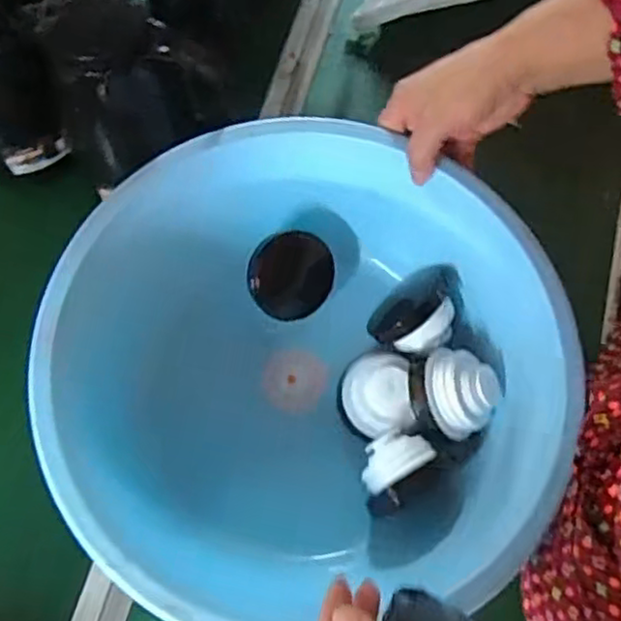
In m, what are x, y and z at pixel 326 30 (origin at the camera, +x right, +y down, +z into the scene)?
(0.016, -0.302, 0.716)

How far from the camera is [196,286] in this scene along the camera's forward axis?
1.815 feet

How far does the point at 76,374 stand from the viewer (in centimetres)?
46.5

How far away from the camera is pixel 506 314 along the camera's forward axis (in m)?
0.522

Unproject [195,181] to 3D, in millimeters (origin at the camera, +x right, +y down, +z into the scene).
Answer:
(-90, -101, 516)

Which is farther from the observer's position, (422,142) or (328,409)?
(328,409)

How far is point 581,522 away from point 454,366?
6.28 inches

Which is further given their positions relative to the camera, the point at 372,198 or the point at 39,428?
the point at 372,198

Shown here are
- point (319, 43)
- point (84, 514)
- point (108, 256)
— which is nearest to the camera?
point (84, 514)

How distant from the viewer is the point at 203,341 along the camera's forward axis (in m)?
0.557

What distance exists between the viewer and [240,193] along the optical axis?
54.7cm

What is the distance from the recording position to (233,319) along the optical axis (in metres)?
0.575

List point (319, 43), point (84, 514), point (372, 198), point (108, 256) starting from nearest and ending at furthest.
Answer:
point (84, 514), point (108, 256), point (372, 198), point (319, 43)

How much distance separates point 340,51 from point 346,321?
12.55 inches

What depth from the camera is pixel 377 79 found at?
711mm

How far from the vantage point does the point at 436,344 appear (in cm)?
56.8

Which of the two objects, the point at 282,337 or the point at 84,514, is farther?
the point at 282,337

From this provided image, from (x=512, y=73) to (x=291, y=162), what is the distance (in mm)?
177

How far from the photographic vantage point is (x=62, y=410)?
17.57 inches

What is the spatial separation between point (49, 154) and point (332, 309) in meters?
0.300

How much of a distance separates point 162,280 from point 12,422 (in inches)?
17.15

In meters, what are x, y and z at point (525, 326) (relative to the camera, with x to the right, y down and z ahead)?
(0.156, 0.011, 0.501)

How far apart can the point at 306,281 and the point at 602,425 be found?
268mm
